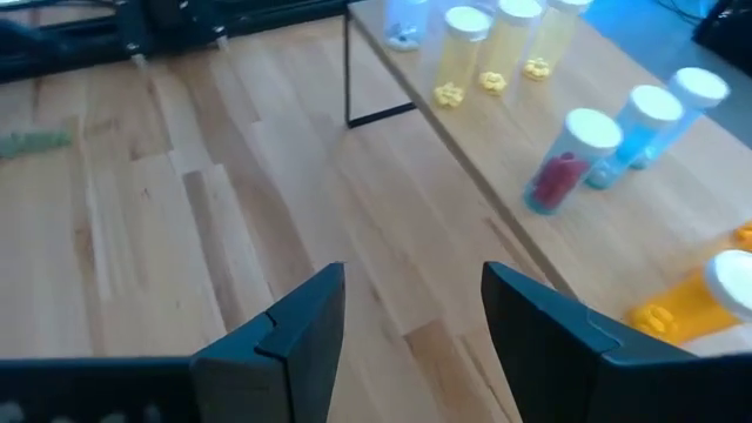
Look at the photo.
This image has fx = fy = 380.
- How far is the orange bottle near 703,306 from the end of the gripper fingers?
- 12.8 cm in a straight line.
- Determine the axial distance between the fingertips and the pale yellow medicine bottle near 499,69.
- Roughly 19.8 cm.
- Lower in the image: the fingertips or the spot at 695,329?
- The spot at 695,329 is lower in the image.
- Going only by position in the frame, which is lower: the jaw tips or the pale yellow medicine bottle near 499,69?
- The jaw tips are lower in the frame.
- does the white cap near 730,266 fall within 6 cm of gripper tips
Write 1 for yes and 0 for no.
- 0
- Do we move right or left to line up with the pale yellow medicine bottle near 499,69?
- That's right.
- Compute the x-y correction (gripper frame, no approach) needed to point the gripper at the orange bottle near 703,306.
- Shift 11.8 cm to the right and 3.4 cm down.
